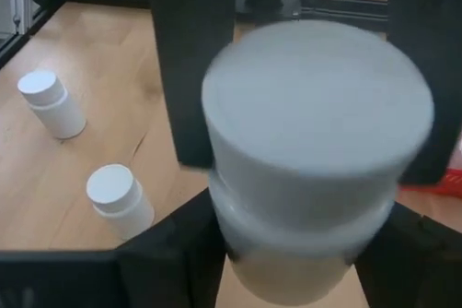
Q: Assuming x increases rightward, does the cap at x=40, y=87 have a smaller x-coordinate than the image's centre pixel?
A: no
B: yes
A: B
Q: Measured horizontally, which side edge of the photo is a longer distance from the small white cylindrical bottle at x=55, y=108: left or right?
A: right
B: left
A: A
